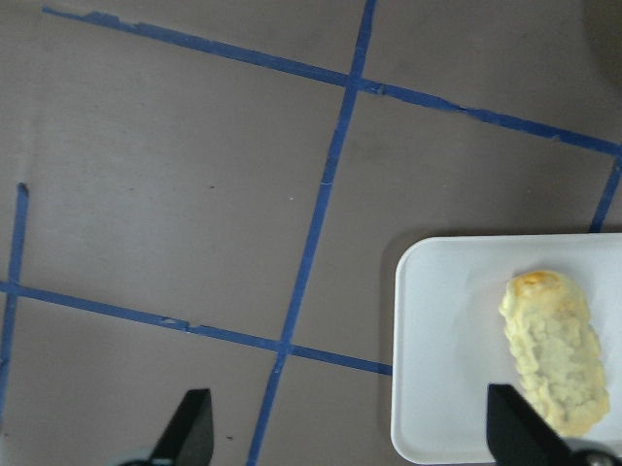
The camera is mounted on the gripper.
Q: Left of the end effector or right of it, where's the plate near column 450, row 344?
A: From what I can see, right.
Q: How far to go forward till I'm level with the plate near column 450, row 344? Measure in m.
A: Estimated 0.243 meters.
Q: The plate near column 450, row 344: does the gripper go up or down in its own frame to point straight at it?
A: Move the gripper down.
